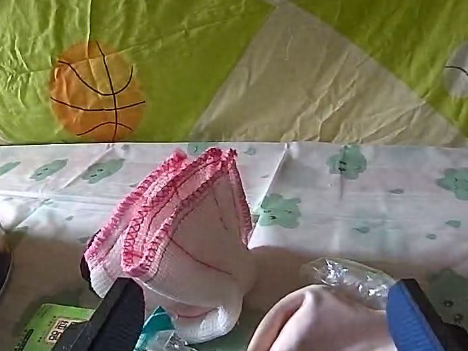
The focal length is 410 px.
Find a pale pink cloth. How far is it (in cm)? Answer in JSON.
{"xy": [179, 233], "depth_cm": 20.0}
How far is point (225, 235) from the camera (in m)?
0.234
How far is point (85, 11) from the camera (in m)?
0.436
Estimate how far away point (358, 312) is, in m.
0.171
